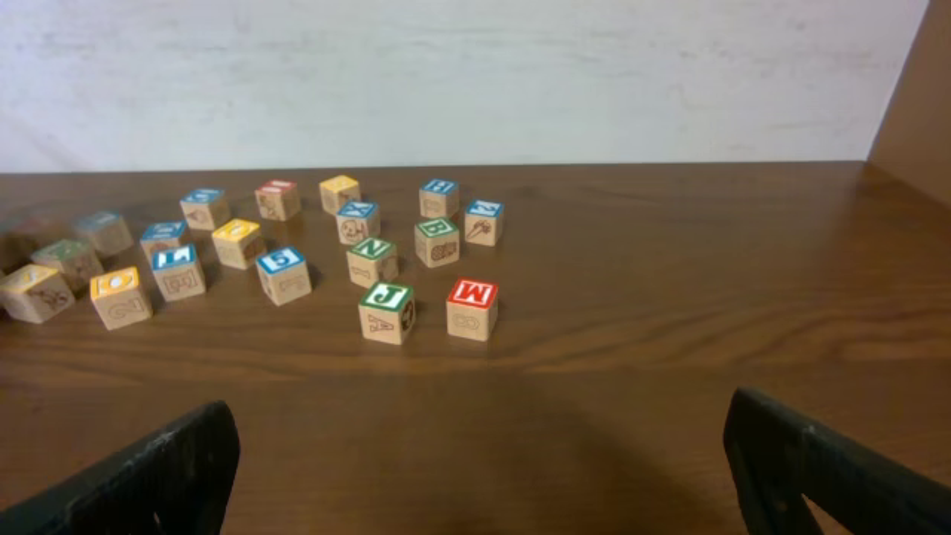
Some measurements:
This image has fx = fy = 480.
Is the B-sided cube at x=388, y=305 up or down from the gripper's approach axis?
Down
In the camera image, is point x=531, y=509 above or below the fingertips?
Below
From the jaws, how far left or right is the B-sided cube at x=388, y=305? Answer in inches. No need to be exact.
Left by 2 inches
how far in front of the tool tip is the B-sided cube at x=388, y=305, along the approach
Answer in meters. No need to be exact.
0.21 meters
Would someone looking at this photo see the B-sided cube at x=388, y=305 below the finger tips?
No
